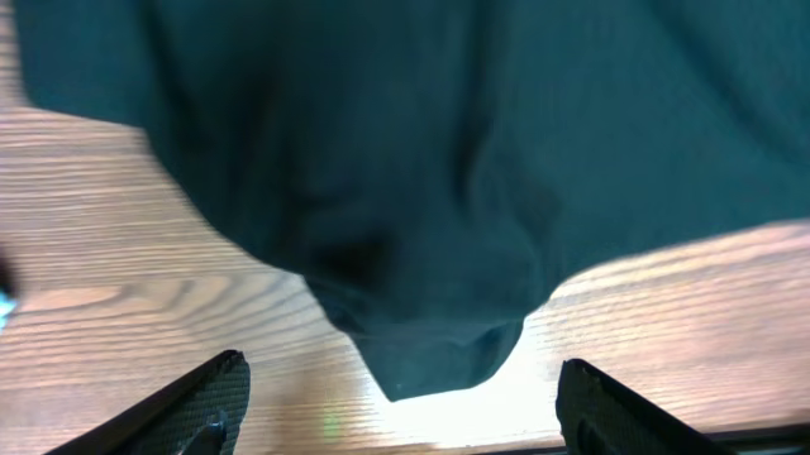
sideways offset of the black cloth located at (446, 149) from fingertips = 0.021 m to the right.
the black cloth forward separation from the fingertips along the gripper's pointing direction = 0.145 m.
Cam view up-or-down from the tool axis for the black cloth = Up.
